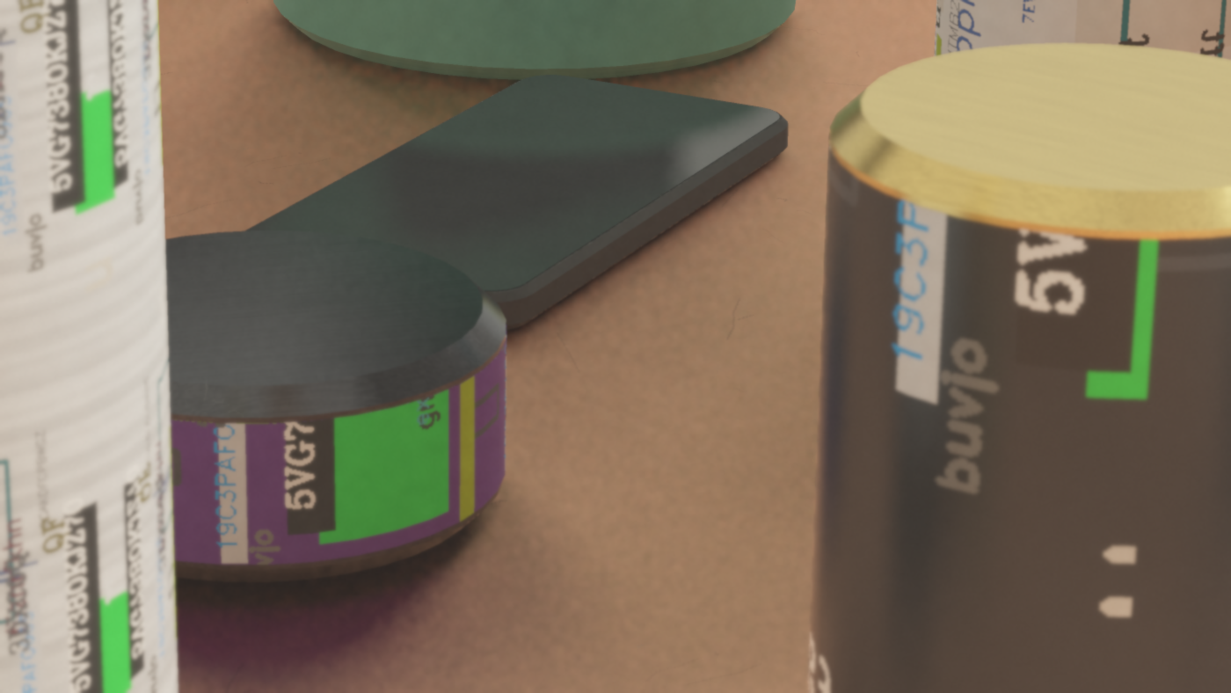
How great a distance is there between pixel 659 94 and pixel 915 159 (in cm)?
37.2

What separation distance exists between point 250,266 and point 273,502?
0.212ft

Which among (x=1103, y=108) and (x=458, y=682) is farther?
(x=458, y=682)

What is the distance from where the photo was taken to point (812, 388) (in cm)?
70.0

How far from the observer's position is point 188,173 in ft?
2.671

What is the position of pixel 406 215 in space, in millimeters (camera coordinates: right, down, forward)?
(-43, -27, 764)

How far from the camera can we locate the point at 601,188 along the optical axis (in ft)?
2.569

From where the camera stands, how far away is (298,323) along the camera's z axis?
2.064 feet

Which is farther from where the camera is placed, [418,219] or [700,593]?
[418,219]

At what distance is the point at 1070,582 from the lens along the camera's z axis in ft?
1.577

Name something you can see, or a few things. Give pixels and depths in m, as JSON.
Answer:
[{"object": "can", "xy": [325, 403], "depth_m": 0.603}]

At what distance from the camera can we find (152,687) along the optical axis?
46.0 cm

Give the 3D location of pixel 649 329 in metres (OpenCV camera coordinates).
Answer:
(0.007, -0.003, 0.728)

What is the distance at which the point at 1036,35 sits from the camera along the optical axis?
724mm

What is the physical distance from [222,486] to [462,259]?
14.6cm

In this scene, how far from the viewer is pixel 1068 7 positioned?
0.720 meters

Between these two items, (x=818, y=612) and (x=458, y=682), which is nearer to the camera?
(x=818, y=612)
